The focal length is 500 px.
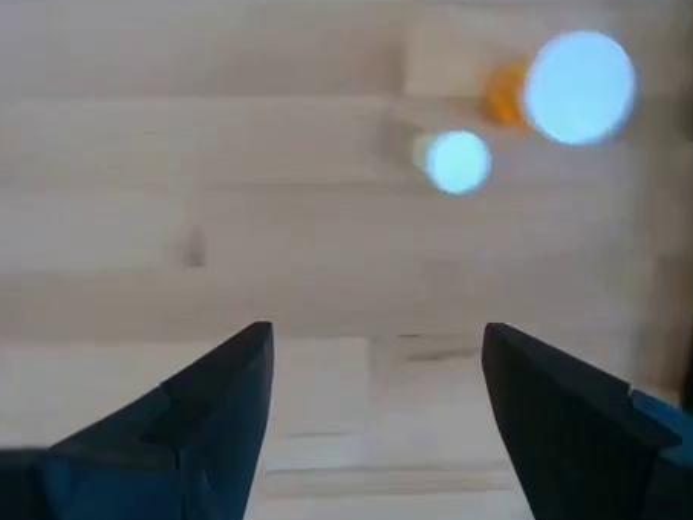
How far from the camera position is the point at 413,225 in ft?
0.957

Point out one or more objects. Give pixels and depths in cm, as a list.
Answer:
- orange bottle (569, 86): 20.3 cm

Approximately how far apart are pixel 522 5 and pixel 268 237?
18.8cm

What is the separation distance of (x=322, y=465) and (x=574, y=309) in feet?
0.641

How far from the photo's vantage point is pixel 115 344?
1.009 feet

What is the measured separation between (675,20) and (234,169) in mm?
254

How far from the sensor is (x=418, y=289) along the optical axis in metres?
0.303

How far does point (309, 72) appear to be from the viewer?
26.5 cm

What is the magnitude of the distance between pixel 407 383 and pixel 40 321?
0.234 metres

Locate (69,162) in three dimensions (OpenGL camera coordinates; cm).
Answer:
(-15.7, 5.5, -27.5)

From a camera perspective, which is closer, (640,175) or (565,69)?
(565,69)

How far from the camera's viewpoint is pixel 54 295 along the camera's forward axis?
29.7 centimetres

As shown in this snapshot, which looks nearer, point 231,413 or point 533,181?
point 231,413

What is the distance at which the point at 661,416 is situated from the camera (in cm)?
6.4

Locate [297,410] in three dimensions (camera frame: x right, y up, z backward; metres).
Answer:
(-0.032, -0.099, -0.325)

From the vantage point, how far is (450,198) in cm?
28.8

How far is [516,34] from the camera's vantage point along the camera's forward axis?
0.264 metres
